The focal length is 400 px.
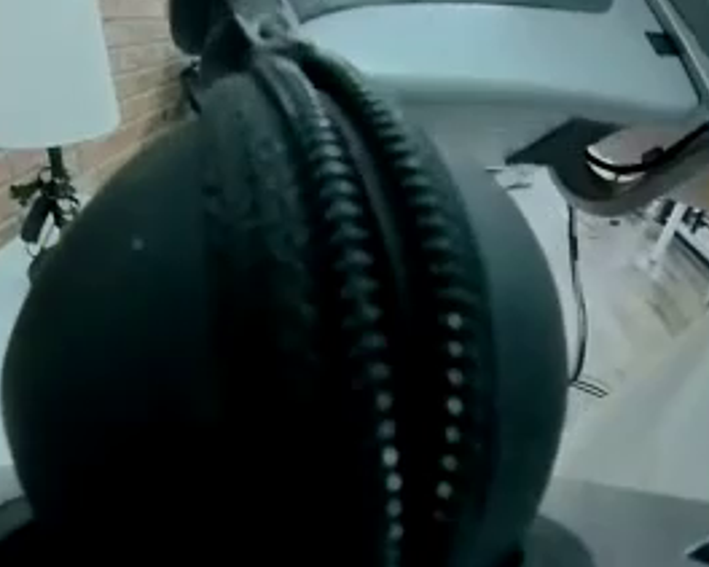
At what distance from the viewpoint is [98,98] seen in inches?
12.99

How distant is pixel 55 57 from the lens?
272 millimetres

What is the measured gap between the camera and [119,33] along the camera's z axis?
2.226 ft

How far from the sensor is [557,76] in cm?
6.1

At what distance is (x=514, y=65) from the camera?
58 mm

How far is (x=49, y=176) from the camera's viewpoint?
36.9 centimetres

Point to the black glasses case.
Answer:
[234,399]

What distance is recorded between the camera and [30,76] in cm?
26.1
